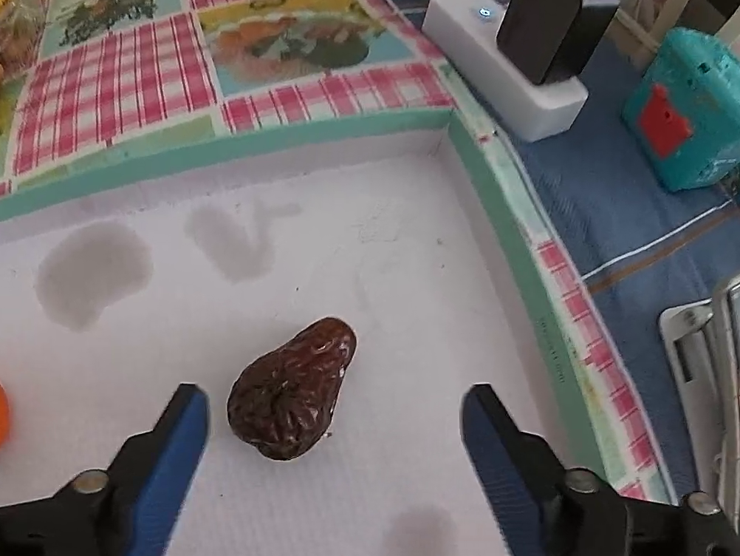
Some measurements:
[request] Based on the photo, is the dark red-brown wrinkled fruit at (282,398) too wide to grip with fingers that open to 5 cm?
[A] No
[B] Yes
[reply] A
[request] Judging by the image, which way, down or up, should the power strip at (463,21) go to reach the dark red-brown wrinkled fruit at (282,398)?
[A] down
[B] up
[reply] A
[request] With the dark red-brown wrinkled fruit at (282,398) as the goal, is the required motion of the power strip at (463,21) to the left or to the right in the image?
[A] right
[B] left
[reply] B
